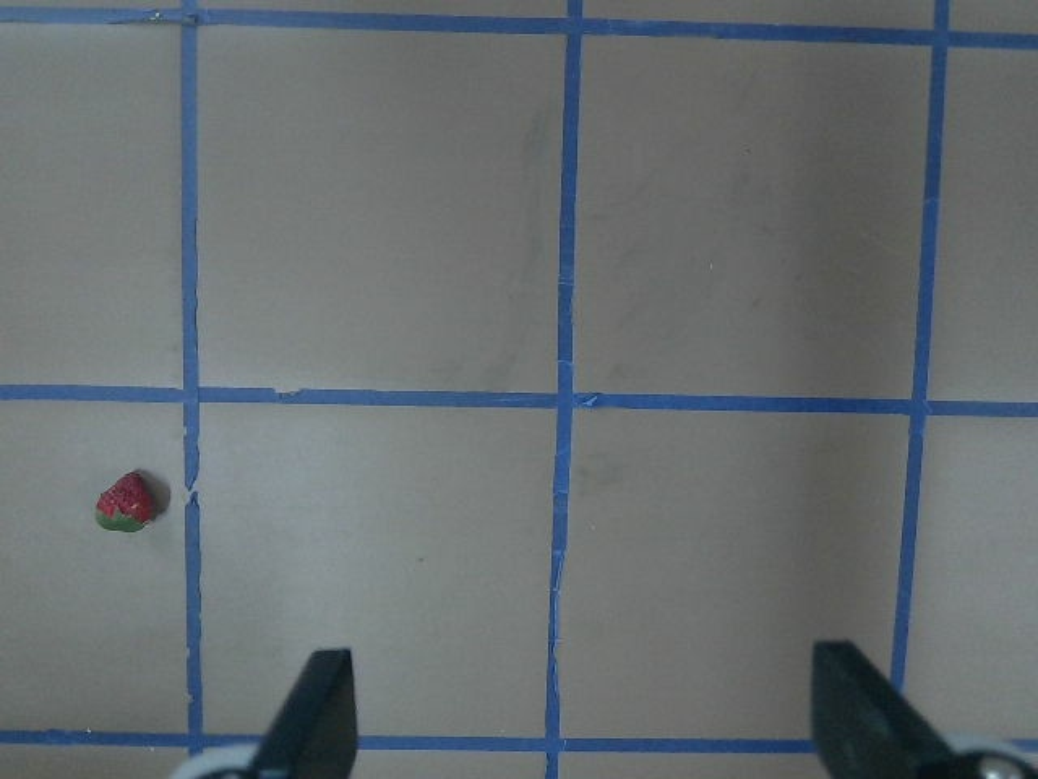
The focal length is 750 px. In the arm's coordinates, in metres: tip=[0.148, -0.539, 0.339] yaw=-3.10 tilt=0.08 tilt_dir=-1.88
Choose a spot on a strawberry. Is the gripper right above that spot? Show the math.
Strawberry: at (124, 503)
Where the gripper would land: (531, 465)
Gap right in the picture ≈ -0.256 m
Gap up in the picture ≈ -0.016 m
Picture right, in the arm's axes = (cos(yaw), sin(yaw)) = (cos(-3.10), sin(-3.10)) = (-0.999, -0.042)
Picture up, in the arm's axes = (-sin(yaw), cos(yaw)) = (0.042, -0.999)
Move = gap right × picture right + gap up × picture up = -0.256 × (-0.999, -0.042) + (-0.016) × (0.042, -0.999) = (0.255, 0.027) m
New position = tip + move = (0.148, -0.539) + (0.255, 0.027) = (0.403, -0.512) m
Length of the move = √(0.255² + 0.027²) = 0.256 m
Lined up (within 0.02 m)? 0.256 ≥ 0.02, so no
